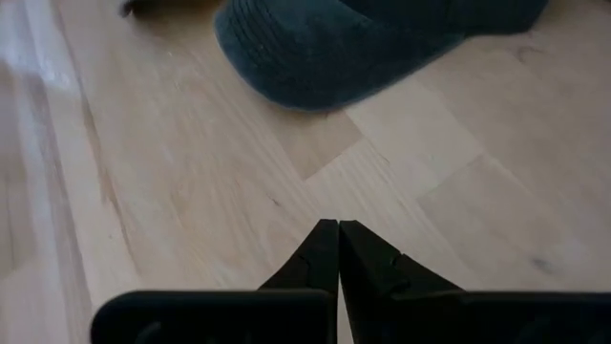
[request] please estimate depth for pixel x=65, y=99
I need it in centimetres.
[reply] Maybe 31.7 centimetres.
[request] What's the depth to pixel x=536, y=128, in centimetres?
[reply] Pixel x=536, y=128 sits about 16.3 centimetres away.
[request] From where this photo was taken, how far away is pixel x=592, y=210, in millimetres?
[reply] Somewhere near 146 millimetres.
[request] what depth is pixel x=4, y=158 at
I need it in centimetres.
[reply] Depth: 32.5 centimetres.
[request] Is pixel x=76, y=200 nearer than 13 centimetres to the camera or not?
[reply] No.
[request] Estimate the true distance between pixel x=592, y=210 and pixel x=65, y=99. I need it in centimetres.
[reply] It's about 43.3 centimetres.
